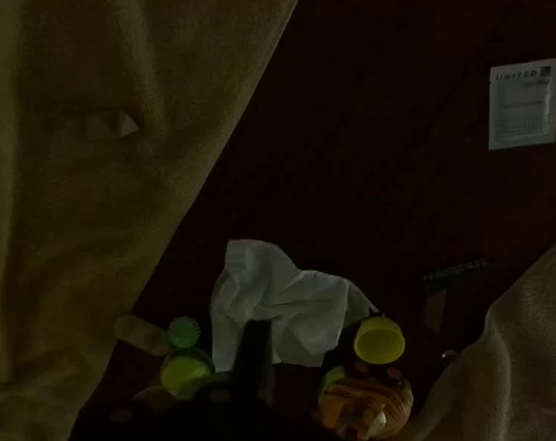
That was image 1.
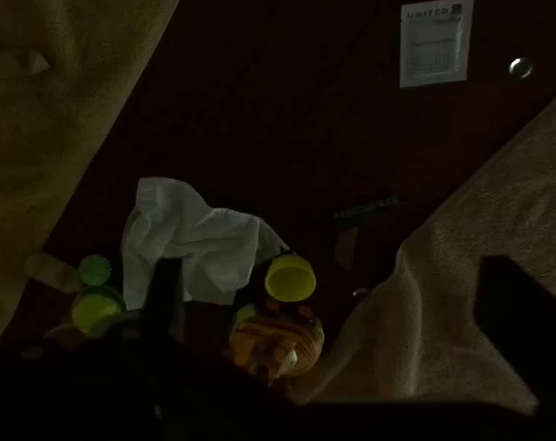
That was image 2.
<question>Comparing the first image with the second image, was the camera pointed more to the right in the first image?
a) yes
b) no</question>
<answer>b</answer>
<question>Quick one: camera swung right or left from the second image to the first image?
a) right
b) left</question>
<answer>b</answer>
